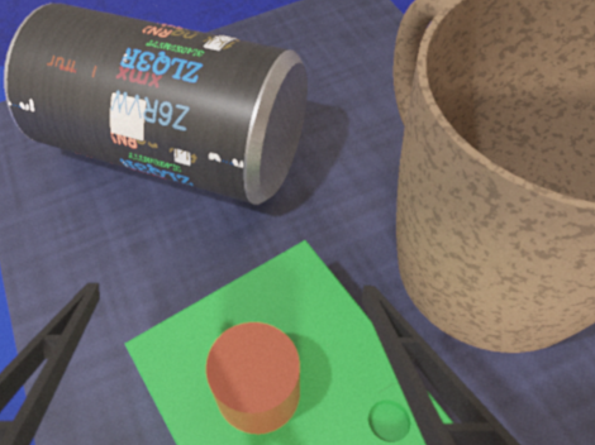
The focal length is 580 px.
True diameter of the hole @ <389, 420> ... 0.013 m
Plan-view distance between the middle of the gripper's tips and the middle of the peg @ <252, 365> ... 0.008 m
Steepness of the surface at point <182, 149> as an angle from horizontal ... 70°
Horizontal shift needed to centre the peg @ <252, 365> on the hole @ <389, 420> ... 0.042 m
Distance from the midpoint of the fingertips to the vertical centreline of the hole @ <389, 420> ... 0.047 m
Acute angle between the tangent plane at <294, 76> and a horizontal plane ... 89°
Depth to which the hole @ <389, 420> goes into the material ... 0.004 m
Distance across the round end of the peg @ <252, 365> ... 0.027 m
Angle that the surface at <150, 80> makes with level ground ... 28°
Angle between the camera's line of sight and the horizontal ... 56°
